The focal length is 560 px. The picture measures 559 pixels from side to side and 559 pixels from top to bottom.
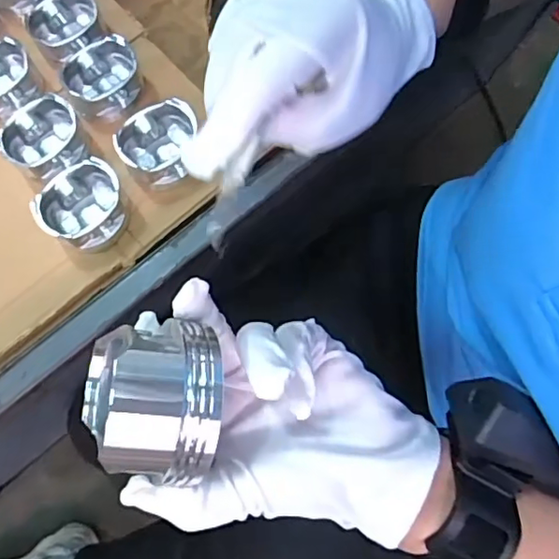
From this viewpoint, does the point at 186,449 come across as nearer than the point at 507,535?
Yes

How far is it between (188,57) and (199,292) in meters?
0.489

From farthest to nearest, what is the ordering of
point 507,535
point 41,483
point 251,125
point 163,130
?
point 41,483
point 163,130
point 507,535
point 251,125

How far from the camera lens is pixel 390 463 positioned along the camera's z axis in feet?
0.956

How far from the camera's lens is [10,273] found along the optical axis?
1.647 ft

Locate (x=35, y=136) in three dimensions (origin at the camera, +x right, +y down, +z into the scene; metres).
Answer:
(-0.237, -0.138, 0.502)

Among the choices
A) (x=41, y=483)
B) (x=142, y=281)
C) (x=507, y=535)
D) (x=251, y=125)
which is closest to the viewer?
(x=251, y=125)

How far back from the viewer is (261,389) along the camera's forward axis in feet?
0.879

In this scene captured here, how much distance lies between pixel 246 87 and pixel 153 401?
0.148m

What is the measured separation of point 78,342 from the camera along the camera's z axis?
0.380 m

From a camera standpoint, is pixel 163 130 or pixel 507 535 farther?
pixel 163 130

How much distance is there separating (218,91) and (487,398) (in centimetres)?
19.3

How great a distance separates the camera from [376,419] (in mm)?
302

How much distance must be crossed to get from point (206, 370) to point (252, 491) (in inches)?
2.31

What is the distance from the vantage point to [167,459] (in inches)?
10.36

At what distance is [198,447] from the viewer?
10.72 inches

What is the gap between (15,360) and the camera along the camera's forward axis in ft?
1.261

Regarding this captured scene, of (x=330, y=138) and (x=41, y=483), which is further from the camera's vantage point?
(x=41, y=483)

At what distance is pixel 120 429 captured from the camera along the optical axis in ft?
0.842

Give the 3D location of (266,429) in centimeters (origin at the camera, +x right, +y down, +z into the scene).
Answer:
(-0.9, 7.4, 30.6)

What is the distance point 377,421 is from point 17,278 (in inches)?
14.08

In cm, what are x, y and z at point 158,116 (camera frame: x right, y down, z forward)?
(-11.4, -15.3, 49.9)

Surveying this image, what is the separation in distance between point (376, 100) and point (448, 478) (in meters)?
0.189
